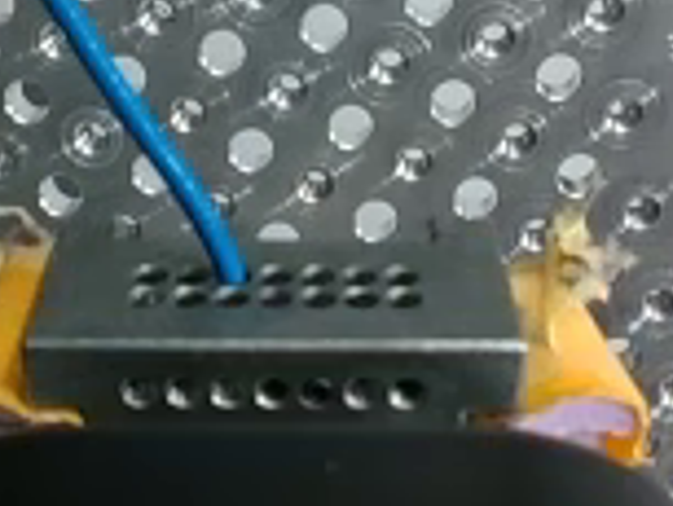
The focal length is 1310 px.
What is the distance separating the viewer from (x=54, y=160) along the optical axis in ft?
0.85

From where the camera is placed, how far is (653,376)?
27.4 cm

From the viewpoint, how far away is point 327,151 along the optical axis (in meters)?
0.26

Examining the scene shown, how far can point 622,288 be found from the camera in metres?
0.27

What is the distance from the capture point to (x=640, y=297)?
0.27m

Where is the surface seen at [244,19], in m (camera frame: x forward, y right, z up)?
(0.248, -0.018, 0.044)

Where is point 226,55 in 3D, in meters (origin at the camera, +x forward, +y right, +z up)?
(0.251, -0.021, 0.038)

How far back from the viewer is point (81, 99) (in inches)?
10.06

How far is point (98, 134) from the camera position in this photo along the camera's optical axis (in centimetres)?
25.8

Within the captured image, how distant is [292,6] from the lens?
0.25m

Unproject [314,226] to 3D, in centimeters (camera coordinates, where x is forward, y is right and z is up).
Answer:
(26.5, -0.4, 0.5)

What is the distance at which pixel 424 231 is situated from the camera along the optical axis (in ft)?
0.87

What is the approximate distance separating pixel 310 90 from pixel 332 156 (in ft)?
0.05

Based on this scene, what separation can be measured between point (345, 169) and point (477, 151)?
0.03 m
